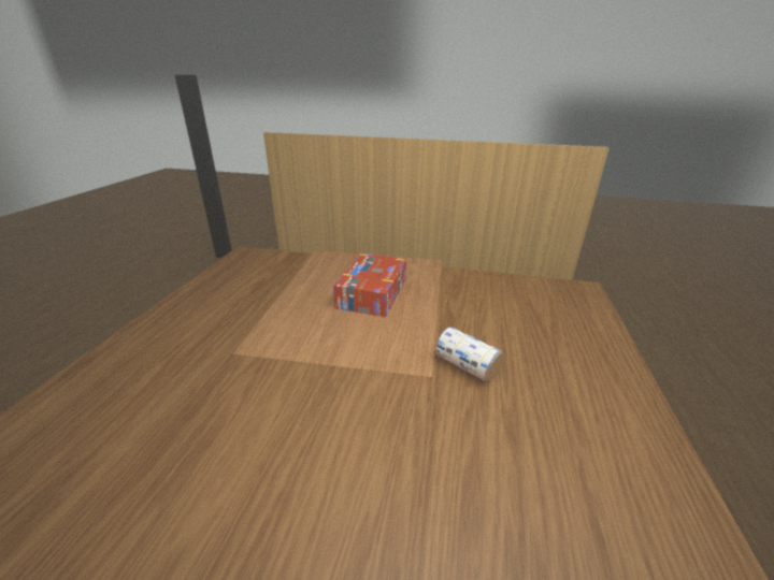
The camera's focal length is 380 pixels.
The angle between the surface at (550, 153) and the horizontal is 90 deg.
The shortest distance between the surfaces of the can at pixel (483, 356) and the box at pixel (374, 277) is 181 millimetres.
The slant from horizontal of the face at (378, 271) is 0 deg.
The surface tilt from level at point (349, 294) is 90 deg.
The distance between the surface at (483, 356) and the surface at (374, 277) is 367 millimetres.
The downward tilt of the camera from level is 29 deg.
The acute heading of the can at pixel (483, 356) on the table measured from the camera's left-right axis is 43 deg.
